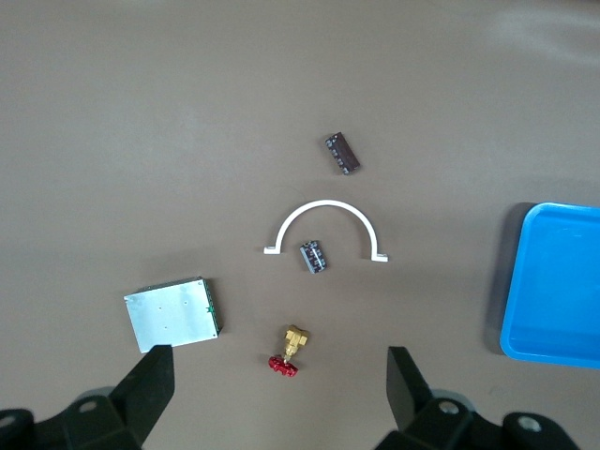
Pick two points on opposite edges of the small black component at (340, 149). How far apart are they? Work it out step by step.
Real size ≈ 6.3 cm
Opposite edges: (332, 135), (353, 171)
Size in the image = √((353 − 332)² + (171 − 135)²) = 42 px
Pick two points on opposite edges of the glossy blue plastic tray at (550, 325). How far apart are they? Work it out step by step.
Real size ≈ 26.2 cm
Opposite edges: (550, 203), (550, 362)
Size in the image = 362 − 203 = 159 px
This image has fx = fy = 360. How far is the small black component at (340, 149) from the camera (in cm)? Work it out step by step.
Depth = focal length × real size / size in the image = 360 × 6.3 / 42 = 54.0 cm
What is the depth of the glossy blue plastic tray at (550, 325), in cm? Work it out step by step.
Depth = focal length × real size / size in the image = 360 × 26.2 / 159 = 59.3 cm
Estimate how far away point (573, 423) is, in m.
0.645
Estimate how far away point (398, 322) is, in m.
0.618
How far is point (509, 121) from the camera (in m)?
0.578
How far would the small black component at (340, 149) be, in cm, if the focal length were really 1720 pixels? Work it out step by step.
Depth = focal length × real size / size in the image = 1720 × 6.3 / 42 = 258.0 cm
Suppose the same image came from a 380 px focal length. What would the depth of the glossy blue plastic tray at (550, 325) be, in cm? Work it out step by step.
Depth = focal length × real size / size in the image = 380 × 26.2 / 159 = 62.6 cm
